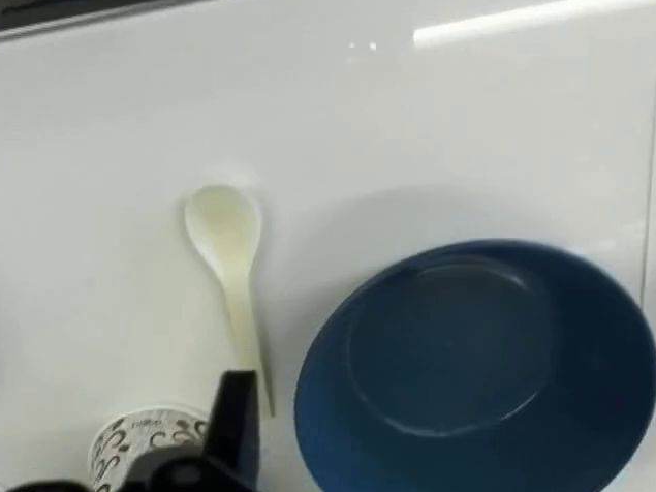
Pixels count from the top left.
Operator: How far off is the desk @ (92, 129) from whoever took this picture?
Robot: 14.1 inches.
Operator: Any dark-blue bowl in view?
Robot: Yep.
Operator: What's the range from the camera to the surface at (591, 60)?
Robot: 14.3 inches.
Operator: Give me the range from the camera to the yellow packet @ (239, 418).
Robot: Yellow packet not found.
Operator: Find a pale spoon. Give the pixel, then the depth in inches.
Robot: (228, 245), 14.9 inches
